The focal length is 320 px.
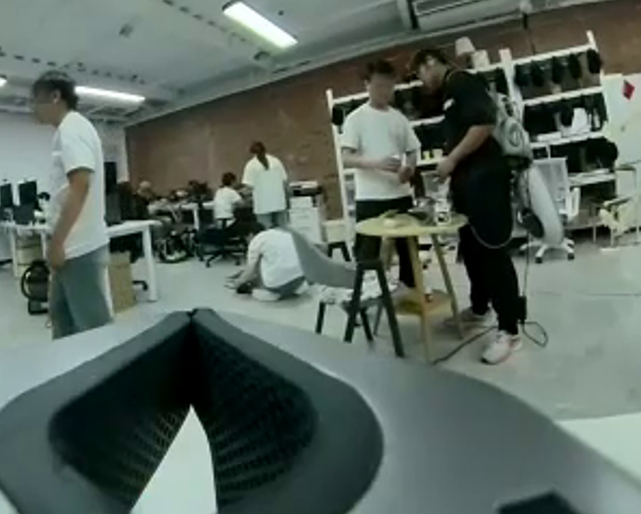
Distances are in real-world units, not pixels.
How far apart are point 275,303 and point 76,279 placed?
73.98 inches

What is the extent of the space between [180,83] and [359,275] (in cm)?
474.6

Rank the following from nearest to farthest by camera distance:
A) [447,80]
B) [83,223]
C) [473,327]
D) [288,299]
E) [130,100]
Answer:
[83,223]
[447,80]
[473,327]
[288,299]
[130,100]

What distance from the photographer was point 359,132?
7.107ft

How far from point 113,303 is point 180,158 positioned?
3.596 metres

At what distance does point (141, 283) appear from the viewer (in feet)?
10.220

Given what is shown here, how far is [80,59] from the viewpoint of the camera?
2.782 m

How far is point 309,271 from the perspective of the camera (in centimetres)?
166.6

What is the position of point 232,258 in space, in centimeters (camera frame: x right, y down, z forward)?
(-114.9, 4.3, 435.4)

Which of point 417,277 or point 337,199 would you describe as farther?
point 337,199

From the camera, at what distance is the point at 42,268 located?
2302 mm

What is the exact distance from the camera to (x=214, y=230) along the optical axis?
13.315ft

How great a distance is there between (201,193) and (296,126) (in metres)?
1.756

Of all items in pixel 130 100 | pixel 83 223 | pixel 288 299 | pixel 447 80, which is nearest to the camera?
pixel 83 223

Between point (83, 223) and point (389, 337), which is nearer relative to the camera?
point (83, 223)

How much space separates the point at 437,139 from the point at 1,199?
5.820m

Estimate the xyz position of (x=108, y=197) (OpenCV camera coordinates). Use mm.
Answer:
(-1755, -427, 2350)

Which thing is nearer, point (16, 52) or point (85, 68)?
point (16, 52)

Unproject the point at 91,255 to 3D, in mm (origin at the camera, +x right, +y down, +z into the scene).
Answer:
(-867, 45, 1088)

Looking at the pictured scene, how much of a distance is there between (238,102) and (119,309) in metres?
3.661

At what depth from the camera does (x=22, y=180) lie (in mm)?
3729

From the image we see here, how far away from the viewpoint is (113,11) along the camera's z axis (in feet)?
6.698

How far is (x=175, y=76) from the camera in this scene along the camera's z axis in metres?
4.218
